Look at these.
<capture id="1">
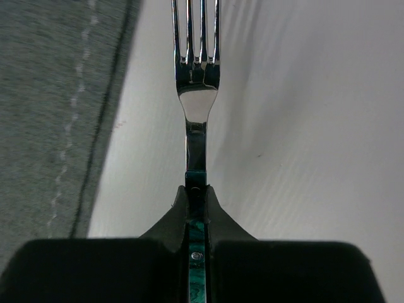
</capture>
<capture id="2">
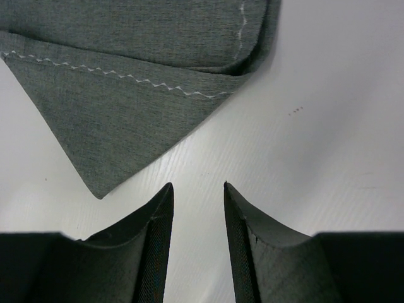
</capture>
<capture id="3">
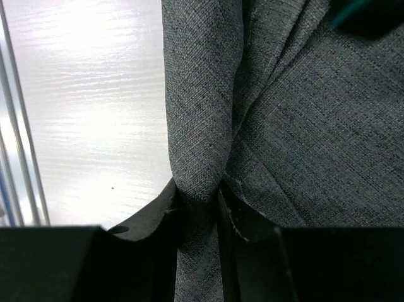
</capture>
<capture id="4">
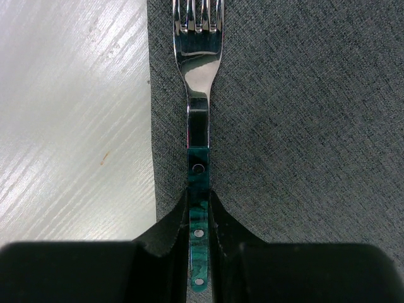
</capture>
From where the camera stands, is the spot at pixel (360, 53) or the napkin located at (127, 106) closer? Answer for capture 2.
The spot at pixel (360, 53)
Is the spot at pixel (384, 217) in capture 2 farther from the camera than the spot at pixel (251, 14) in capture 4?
Yep
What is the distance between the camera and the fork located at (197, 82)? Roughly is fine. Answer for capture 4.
13 centimetres
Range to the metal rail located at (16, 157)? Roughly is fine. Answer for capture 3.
24 centimetres
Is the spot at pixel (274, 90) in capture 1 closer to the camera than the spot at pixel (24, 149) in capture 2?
Yep
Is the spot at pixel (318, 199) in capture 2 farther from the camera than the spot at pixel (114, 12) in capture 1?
Yep
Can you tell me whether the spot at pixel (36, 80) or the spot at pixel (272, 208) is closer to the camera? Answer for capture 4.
The spot at pixel (36, 80)
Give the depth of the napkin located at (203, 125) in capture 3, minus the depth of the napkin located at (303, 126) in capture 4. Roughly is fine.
-2 centimetres
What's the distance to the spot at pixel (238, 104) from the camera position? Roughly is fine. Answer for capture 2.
25 centimetres
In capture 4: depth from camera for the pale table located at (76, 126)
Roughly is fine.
14 centimetres
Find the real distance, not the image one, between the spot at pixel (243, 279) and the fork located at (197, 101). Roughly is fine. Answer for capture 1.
11 centimetres
